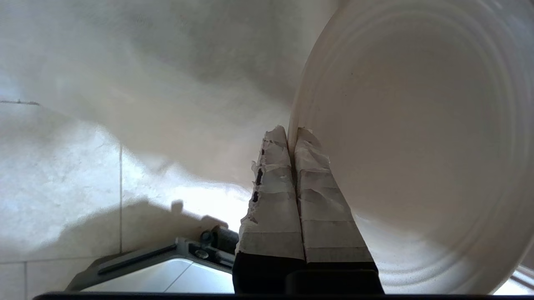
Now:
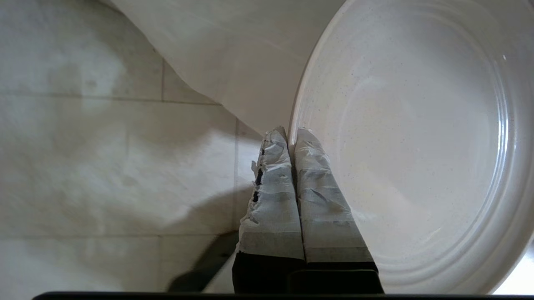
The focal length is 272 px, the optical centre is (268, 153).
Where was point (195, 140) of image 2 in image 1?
[67, 149]
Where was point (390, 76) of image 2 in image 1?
out of view
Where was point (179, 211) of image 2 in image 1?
[50, 232]
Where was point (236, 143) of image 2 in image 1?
[120, 153]
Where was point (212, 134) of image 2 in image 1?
[89, 142]
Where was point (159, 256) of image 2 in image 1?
[24, 286]
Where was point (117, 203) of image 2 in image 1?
out of view
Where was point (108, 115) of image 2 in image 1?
out of view
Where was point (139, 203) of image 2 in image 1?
out of view
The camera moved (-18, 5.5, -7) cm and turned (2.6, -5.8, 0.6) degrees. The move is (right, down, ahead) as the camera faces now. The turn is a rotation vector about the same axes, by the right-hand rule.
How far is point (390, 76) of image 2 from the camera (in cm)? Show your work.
In image 1: out of view, so can't triangulate
Depth ≈ 16.4 cm
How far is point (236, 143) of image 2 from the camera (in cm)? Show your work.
In image 1: (120, 153)
Lens distortion: small
Corrected for the turn = (120, 153) rotated by (-2.6, 5.8, -0.6) degrees = (154, 166)
Disparity in x = 154 − 236 = -82 px
Pixels from centre = 154 − 268 = -114 px
Depth = (focal length × move right − pixels from centre × move ahead) ÷ disparity = (272 × (-18) − (-114) × (-7)) ÷ (-82) = (-4896 − 798) ÷ (-82) = -5694 ÷ (-82) = 69.4 cm
